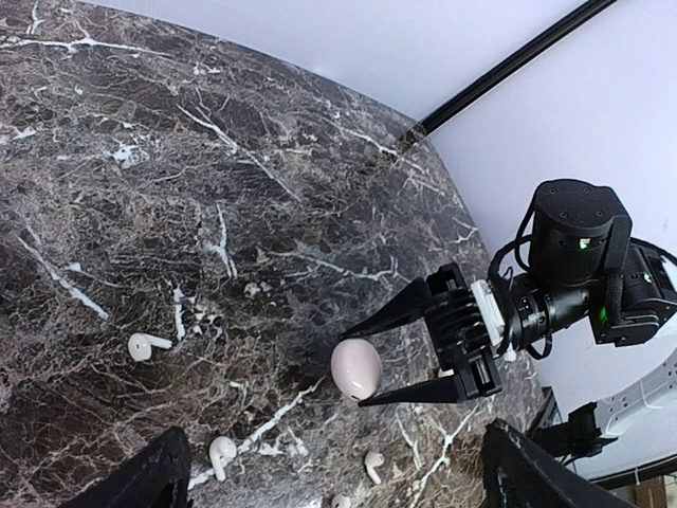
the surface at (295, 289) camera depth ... 33.0 centimetres
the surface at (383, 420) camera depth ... 32.7 centimetres
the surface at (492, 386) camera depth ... 22.1 centimetres
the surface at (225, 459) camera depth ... 21.3 centimetres
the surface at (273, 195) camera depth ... 36.8 centimetres
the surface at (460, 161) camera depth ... 86.2 centimetres
